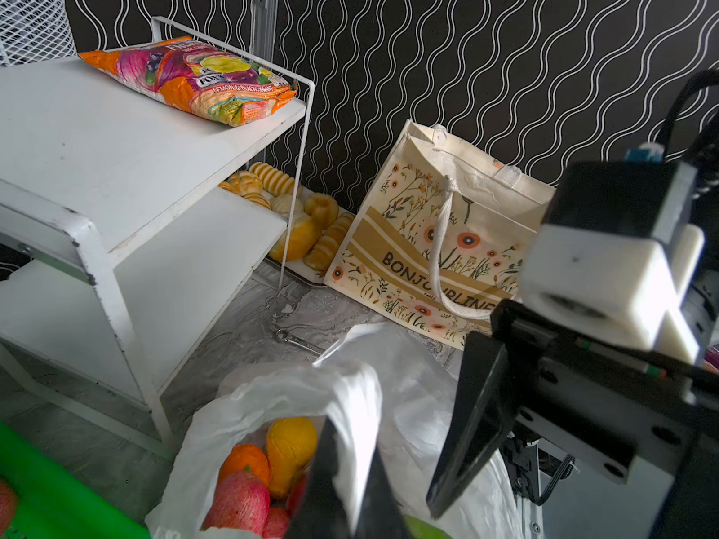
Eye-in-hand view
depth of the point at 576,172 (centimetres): 10
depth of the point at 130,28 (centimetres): 42
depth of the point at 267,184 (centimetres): 73
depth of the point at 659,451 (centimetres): 13
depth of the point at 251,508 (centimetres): 29
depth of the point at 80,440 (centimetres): 36
